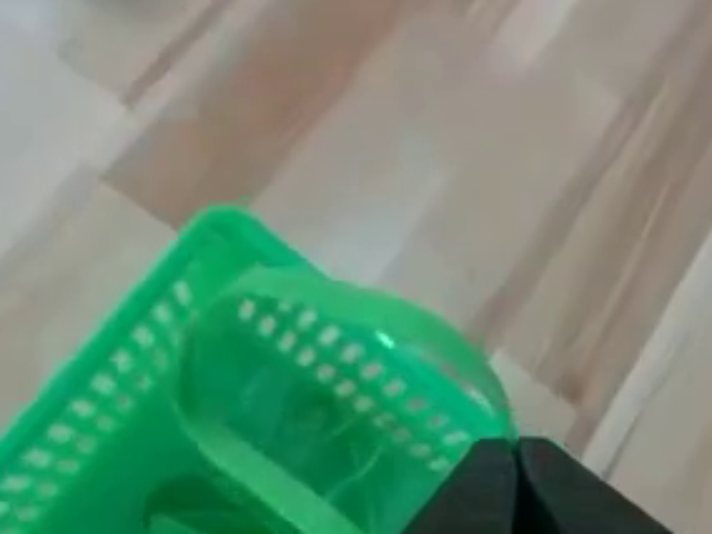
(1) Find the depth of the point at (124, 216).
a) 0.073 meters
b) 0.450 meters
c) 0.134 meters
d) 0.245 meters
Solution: d
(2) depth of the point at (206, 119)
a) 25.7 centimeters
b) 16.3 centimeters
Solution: a
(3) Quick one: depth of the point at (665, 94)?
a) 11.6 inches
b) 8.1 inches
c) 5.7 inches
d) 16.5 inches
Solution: a
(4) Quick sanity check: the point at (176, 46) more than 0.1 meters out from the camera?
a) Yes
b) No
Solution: a
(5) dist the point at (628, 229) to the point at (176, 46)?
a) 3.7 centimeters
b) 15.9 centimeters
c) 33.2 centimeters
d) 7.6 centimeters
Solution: b
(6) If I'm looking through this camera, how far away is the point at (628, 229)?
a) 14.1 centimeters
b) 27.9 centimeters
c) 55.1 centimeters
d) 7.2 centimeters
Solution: b
